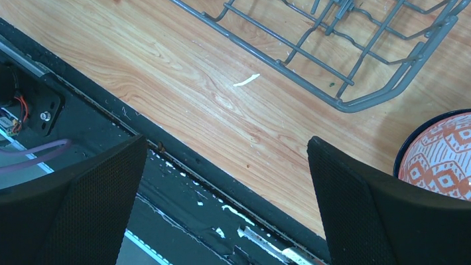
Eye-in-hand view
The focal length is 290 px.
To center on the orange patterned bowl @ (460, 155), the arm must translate right.
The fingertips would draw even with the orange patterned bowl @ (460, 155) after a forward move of 5 cm.
